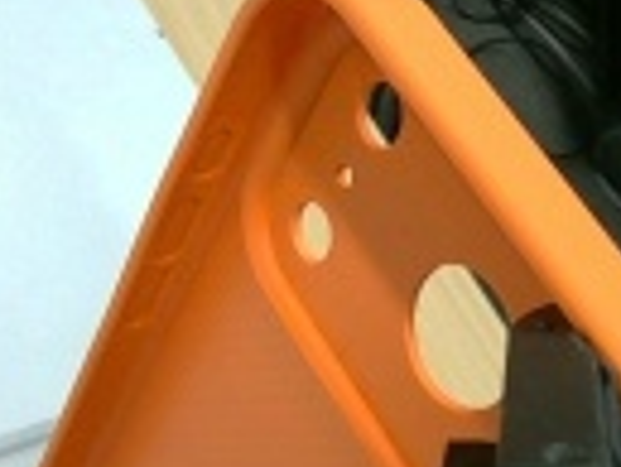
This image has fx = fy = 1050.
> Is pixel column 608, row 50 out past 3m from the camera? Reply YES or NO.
NO.
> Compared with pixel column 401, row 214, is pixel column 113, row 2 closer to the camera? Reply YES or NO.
NO.
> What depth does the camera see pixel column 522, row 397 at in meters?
Approximately 0.08m.
